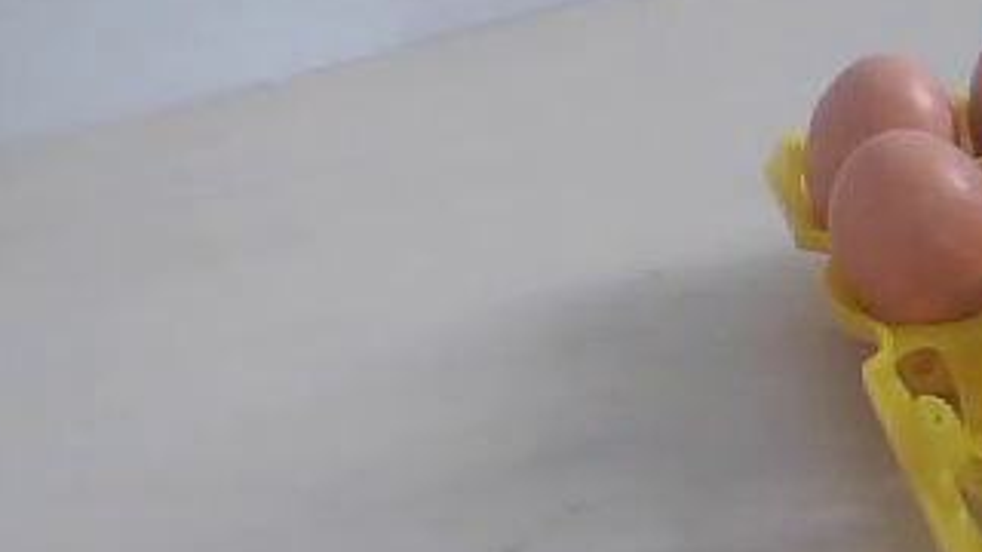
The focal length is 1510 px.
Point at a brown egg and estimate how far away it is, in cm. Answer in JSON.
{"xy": [922, 231], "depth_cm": 35.5}
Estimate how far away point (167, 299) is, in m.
0.529
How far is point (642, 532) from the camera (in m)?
0.380
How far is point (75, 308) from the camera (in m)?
0.536
